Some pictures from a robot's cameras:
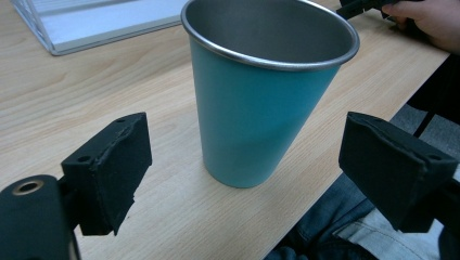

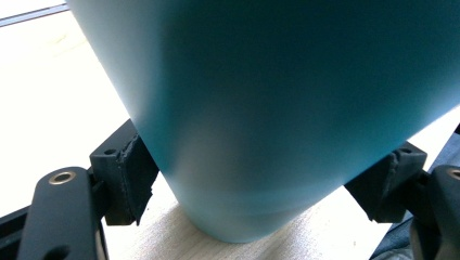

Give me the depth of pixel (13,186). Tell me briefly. Pixel (13,186) is at a depth of 4.6 inches.
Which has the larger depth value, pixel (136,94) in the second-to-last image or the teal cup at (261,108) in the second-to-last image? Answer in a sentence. Between pixel (136,94) in the second-to-last image and the teal cup at (261,108) in the second-to-last image, the object deeper in the scene is pixel (136,94) in the second-to-last image.
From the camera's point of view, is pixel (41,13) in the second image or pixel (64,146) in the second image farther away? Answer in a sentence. Checking pixel (64,146) in the second image against pixel (41,13) in the second image, the farther from the camera turns out to be pixel (41,13) in the second image.
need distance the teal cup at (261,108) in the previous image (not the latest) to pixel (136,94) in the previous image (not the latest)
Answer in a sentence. The direct distance between the teal cup at (261,108) in the previous image (not the latest) and pixel (136,94) in the previous image (not the latest) works out to 6.7 inches.
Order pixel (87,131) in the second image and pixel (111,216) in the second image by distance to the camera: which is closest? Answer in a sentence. The nearer to the camera, of pixel (87,131) in the second image and pixel (111,216) in the second image, is pixel (111,216) in the second image.
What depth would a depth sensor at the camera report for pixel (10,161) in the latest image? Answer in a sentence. From the lens, pixel (10,161) in the latest image is about 4.9 inches away.
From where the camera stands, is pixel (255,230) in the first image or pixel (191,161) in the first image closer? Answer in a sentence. When pixel (255,230) in the first image and pixel (191,161) in the first image are compared by distance to the camera, the closer is pixel (255,230) in the first image.
